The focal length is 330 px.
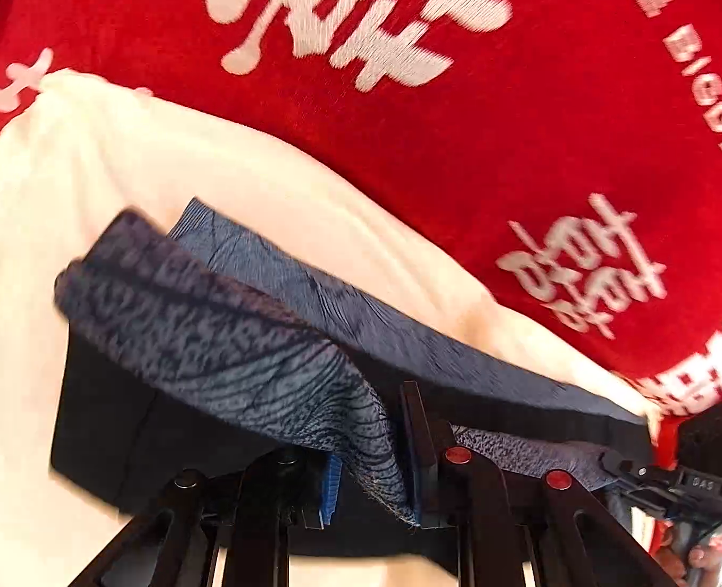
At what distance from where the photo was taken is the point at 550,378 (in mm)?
308

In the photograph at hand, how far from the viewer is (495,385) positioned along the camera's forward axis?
0.874 feet

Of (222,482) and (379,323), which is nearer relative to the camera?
(222,482)

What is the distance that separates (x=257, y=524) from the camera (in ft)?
0.173

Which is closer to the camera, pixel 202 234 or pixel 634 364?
pixel 202 234

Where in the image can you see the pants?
(245, 321)

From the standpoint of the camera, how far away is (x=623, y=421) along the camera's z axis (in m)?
0.358

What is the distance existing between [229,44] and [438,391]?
0.296 meters

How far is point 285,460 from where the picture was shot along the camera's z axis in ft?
0.253

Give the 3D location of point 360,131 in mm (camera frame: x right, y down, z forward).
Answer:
(-1, -113, 212)

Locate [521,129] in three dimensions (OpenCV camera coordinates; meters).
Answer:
(0.112, -0.118, 0.194)

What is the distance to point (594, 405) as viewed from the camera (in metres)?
0.329

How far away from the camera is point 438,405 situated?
230 millimetres

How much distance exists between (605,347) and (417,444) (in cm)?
37.3

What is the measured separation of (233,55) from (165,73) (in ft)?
0.209

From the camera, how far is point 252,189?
0.217m

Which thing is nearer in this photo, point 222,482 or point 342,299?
point 222,482

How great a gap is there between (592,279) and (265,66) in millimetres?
335
